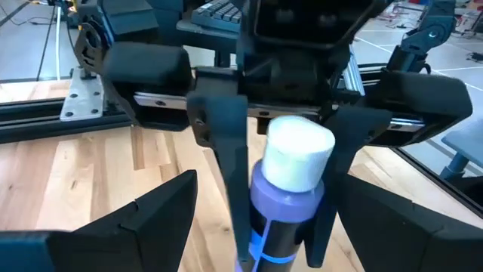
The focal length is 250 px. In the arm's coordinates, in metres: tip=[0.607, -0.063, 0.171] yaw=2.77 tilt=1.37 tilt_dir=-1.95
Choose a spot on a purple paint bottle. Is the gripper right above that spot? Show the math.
Purple paint bottle: pixel (281, 198)
Going straight down, the gripper lands at: (266, 180)
Gap right in the picture ≈ 0.005 m
Gap up in the picture ≈ -0.012 m
Picture right, in the arm's axes = (cos(yaw), sin(yaw)) = (cos(2.77), sin(2.77)) = (-0.932, 0.363)
Picture up, in the arm's axes = (-sin(yaw), cos(yaw)) = (-0.363, -0.932)
Move = gap right × picture right + gap up × picture up = 0.005 × (-0.932, 0.363) + (-0.012) × (-0.363, -0.932) = (0.000, 0.013) m
Goal = tip + move = (0.607, -0.063) + (0.000, 0.013) = (0.607, -0.050) m
Distance to move = √(0.000² + 0.013²) = 0.013 m
Lined up (within 0.02 m)? 0.013 < 0.02, so yes
